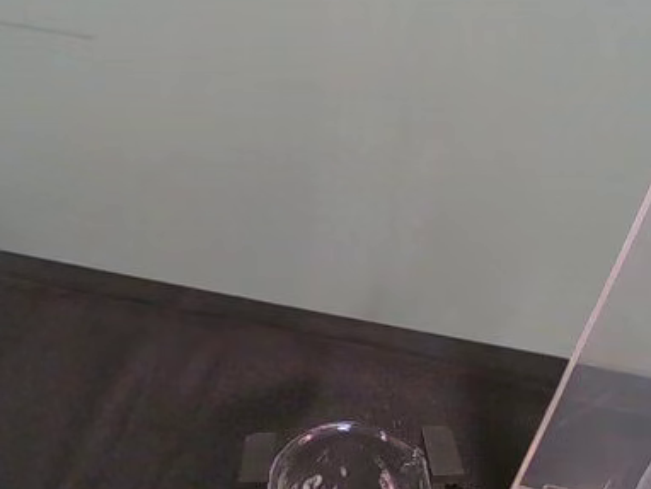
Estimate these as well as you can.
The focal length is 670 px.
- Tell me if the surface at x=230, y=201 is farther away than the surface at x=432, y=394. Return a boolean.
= true
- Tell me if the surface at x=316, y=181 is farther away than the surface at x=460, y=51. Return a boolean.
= true
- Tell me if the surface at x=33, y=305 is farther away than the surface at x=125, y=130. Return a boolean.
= false
